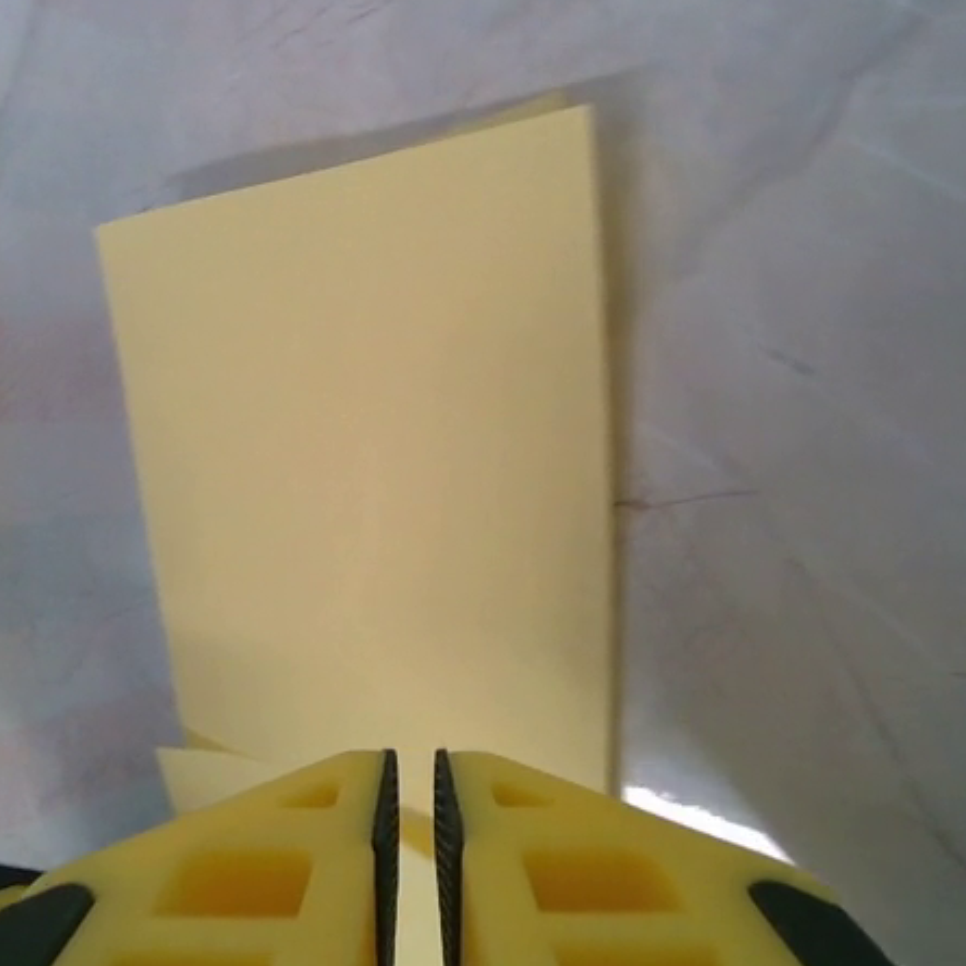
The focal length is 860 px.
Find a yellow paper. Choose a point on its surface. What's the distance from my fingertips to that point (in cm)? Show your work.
Where the fingertips would meet: pixel (415, 793), depth: about 9.3 cm
Yellow paper: pixel (361, 348), depth: about 12.7 cm
Forward = object depth - fingertip depth = 12.7 - 9.3 = 3.4 cm
Right of the fingertips: about -0.8 cm
Down from the fingertips: about -5.3 cm
Distance = sqrt(forward^2 + right^2 + down^2) = sqrt(3.4^2 + (-0.8)^2 + (-5.3)^2) = 6.3 cm
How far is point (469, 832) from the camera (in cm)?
7.0
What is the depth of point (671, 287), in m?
0.09
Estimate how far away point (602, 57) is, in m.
0.10
